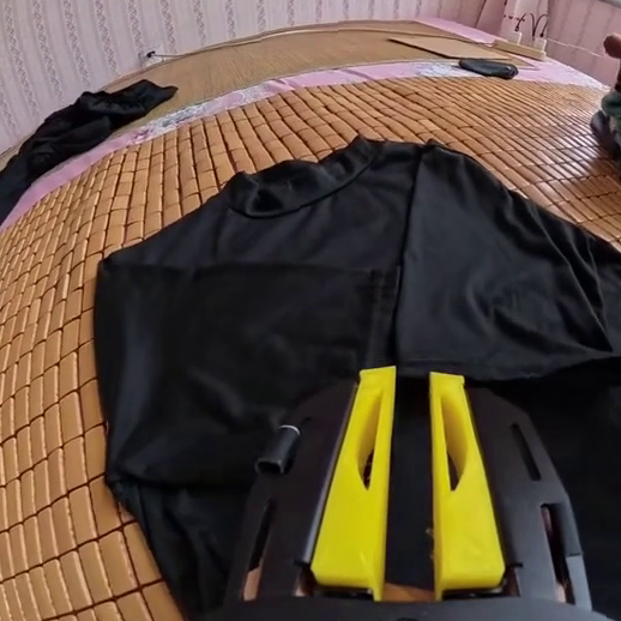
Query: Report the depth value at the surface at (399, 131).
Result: It's about 488 mm away.
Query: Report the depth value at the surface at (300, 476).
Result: It's about 78 mm away.
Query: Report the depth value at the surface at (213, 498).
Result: It's about 188 mm away.
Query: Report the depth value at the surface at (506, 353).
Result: It's about 217 mm away.
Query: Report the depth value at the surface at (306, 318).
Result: It's about 273 mm away.
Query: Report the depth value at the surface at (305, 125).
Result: It's about 532 mm away.
